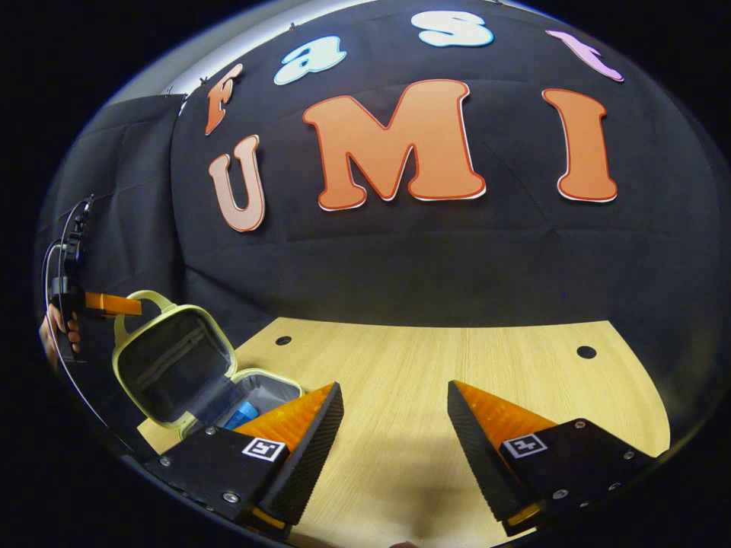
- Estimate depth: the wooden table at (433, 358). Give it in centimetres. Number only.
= 51.3
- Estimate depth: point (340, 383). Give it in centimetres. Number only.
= 48.8
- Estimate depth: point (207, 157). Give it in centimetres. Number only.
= 61.3
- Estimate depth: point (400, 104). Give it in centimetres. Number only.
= 36.7
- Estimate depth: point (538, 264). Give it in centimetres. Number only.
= 43.0
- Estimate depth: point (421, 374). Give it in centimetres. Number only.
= 47.3
